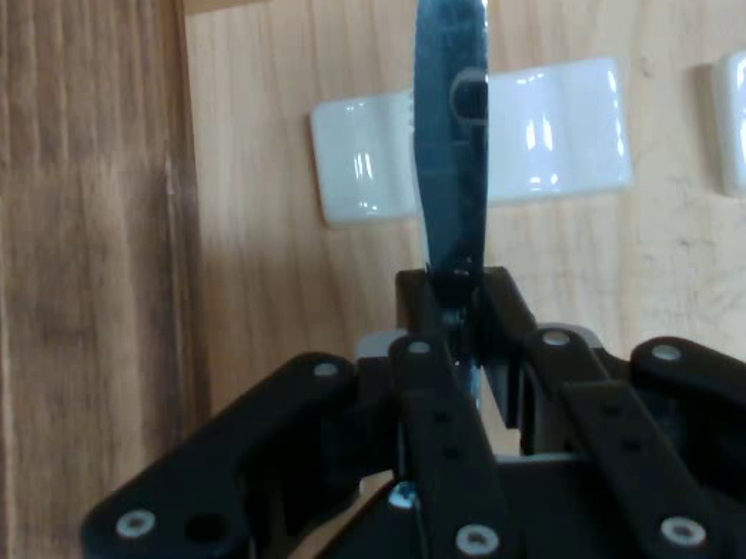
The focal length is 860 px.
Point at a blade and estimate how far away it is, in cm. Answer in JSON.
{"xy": [452, 44], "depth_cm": 17.3}
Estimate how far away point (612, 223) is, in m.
0.290
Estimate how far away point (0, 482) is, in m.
0.216
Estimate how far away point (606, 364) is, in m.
0.145
